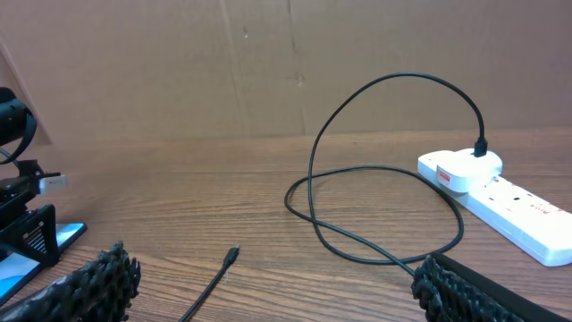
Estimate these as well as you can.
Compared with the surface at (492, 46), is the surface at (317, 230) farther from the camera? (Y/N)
N

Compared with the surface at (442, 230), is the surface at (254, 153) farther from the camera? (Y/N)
Y

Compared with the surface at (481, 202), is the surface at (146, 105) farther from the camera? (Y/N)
Y

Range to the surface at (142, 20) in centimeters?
Around 63.7 cm

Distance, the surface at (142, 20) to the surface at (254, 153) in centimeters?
Around 39.0 cm

